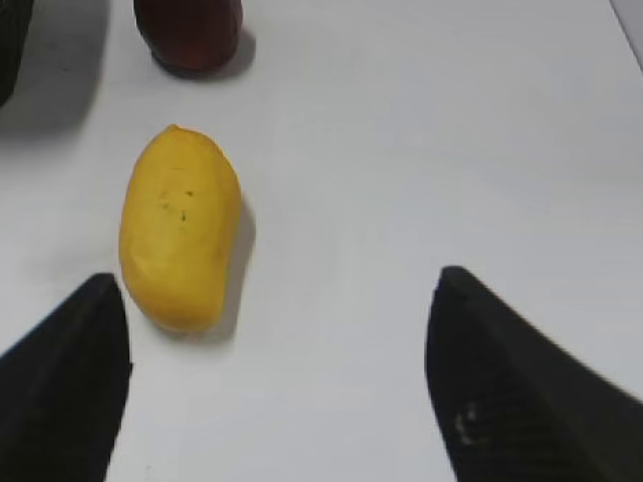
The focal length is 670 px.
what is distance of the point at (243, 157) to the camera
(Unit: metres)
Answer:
The depth is 0.384 metres.
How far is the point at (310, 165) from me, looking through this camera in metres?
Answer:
The depth is 0.380 metres.
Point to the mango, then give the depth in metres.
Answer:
(178, 226), 0.301 metres
